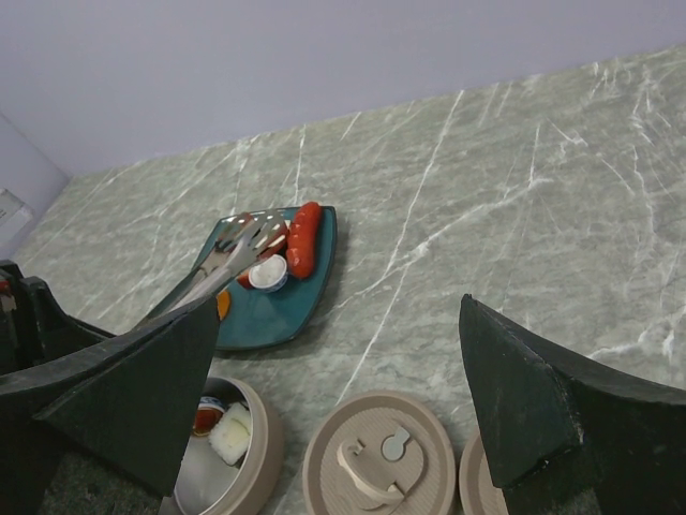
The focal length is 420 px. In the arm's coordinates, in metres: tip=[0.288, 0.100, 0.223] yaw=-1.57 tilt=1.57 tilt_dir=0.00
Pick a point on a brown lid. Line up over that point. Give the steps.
Brown lid: at (379, 456)
Spot straight below the gripper: (448, 454)
Error right in the image ≈ -0.051 m
Error up in the image ≈ 0.003 m
Image right, in the arm's axes = (cos(yaw), sin(yaw)) = (cos(-1.57), sin(-1.57)) = (0.001, -1.000)
Image up, in the arm's axes = (-sin(yaw), cos(yaw)) = (1.000, 0.001)
Move = error right × image right + error up × image up = -0.051 × (0.001, -1.000) + 0.003 × (1.000, 0.001) = (0.003, 0.051) m
Target = tip + move = (0.288, 0.100) + (0.003, 0.051) = (0.291, 0.151) m
Length of the move = √(0.003² + 0.051²) = 0.051 m
Lined up to begin with (within 0.02 m)? 0.051 ≥ 0.02, so no
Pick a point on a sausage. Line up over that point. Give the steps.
Sausage: at (301, 241)
Spot straight below the gripper: (448, 454)
Error right in the image ≈ -0.122 m
Error up in the image ≈ 0.217 m
Image right, in the arm's axes = (cos(yaw), sin(yaw)) = (cos(-1.57), sin(-1.57)) = (0.001, -1.000)
Image up, in the arm's axes = (-sin(yaw), cos(yaw)) = (1.000, 0.001)
Move = error right × image right + error up × image up = -0.122 × (0.001, -1.000) + 0.217 × (1.000, 0.001) = (0.217, 0.122) m
Target = tip + move = (0.288, 0.100) + (0.217, 0.122) = (0.505, 0.222) m
Length of the move = √(0.217² + 0.122²) = 0.249 m
Lined up to begin with (within 0.02 m)? 0.249 ≥ 0.02, so no
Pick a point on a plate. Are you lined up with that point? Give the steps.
Plate: at (261, 321)
Spot straight below the gripper: (448, 454)
Error right in the image ≈ -0.174 m
Error up in the image ≈ 0.144 m
Image right, in the arm's axes = (cos(yaw), sin(yaw)) = (cos(-1.57), sin(-1.57)) = (0.001, -1.000)
Image up, in the arm's axes = (-sin(yaw), cos(yaw)) = (1.000, 0.001)
Move = error right × image right + error up × image up = -0.174 × (0.001, -1.000) + 0.144 × (1.000, 0.001) = (0.144, 0.174) m
Target = tip + move = (0.288, 0.100) + (0.144, 0.174) = (0.432, 0.274) m
Length of the move = √(0.144² + 0.174²) = 0.226 m
Lined up (within 0.02 m)? 0.226 ≥ 0.02, so no
